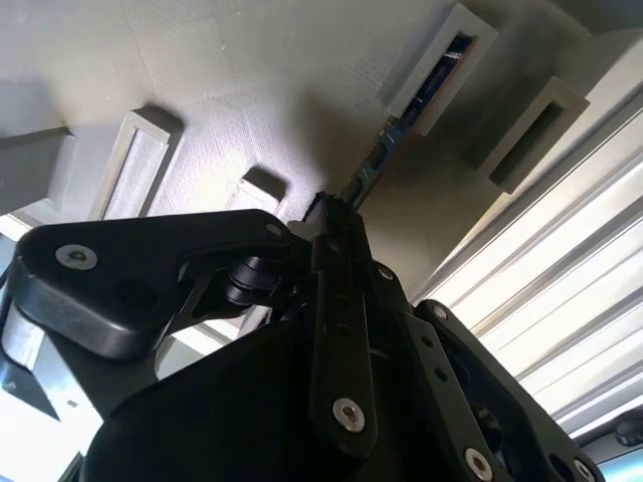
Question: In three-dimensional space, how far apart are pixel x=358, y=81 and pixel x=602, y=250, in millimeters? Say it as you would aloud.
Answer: one hundred thirty-six millimetres

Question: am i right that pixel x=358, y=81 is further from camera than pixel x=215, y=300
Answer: yep

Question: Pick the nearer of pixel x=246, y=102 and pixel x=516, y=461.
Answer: pixel x=516, y=461

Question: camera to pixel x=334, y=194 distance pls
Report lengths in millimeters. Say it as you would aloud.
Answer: one hundred seventy millimetres

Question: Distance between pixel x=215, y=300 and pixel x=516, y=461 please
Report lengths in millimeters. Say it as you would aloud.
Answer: seventy-six millimetres

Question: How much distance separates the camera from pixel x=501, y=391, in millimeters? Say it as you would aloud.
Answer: eighty-nine millimetres

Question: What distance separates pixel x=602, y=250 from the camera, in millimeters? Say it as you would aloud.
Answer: one hundred eighty-one millimetres

